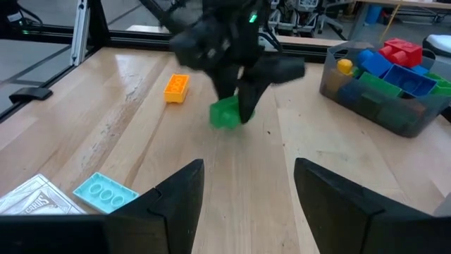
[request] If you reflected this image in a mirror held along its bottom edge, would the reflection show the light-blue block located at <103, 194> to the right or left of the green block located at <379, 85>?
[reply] Left.
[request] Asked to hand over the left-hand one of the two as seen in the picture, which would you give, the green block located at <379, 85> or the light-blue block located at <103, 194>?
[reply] The light-blue block.
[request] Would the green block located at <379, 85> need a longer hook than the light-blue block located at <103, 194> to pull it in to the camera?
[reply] Yes.
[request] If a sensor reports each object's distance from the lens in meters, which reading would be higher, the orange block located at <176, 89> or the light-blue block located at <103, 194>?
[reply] The orange block.
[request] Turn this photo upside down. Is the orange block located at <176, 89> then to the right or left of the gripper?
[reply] Right.
